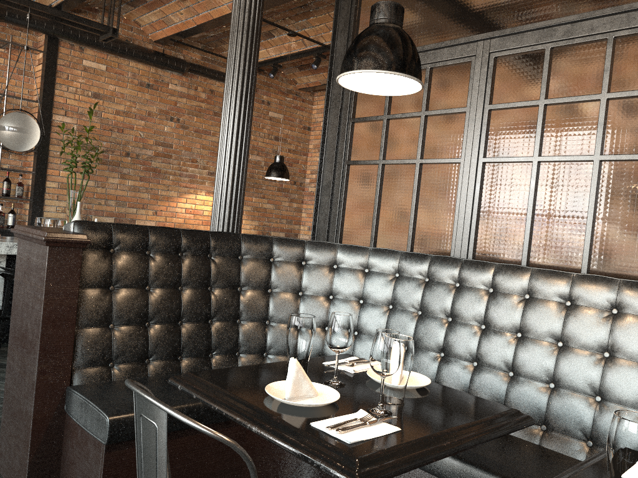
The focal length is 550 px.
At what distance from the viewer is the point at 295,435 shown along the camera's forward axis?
1429mm

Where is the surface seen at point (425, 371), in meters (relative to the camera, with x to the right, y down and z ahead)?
(0.52, 0.65, 2.70)

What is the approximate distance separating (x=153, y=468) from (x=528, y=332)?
171 cm

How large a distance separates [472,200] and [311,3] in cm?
379

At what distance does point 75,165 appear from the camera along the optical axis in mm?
6484

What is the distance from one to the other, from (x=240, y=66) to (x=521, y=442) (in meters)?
2.65

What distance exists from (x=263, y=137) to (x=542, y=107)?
242 inches

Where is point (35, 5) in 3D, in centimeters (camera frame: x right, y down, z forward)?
(-245, -202, 476)

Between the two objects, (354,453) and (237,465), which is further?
(237,465)

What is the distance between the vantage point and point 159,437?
50.2 inches

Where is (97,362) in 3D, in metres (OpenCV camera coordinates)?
(-0.99, 0.55, 2.46)

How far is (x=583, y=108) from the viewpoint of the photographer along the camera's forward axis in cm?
277

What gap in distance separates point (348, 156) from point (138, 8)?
423 cm

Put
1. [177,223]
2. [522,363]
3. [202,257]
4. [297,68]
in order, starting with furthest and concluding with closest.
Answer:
[297,68], [177,223], [202,257], [522,363]

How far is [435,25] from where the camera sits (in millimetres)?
3461

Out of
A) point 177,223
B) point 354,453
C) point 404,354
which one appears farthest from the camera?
point 177,223

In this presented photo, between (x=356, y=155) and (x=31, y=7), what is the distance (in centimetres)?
319

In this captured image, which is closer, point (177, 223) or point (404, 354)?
point (404, 354)

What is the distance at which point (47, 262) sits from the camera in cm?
227

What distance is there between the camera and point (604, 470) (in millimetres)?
1378

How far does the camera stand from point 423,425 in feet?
5.15

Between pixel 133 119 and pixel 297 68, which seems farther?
pixel 297 68

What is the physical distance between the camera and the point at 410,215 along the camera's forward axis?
3494 millimetres
